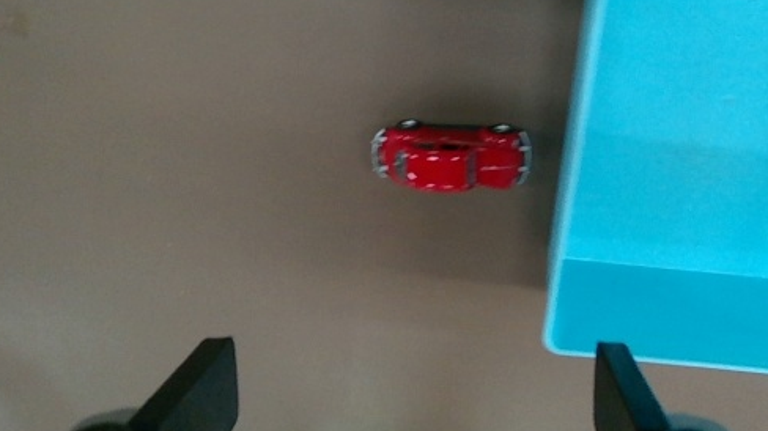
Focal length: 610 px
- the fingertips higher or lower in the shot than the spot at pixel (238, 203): lower
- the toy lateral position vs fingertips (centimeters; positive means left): -0.6
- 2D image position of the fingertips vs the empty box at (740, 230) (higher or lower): lower
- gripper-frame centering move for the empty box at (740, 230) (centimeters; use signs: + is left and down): [-22.8, 4.8]
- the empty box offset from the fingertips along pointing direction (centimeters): 29.8
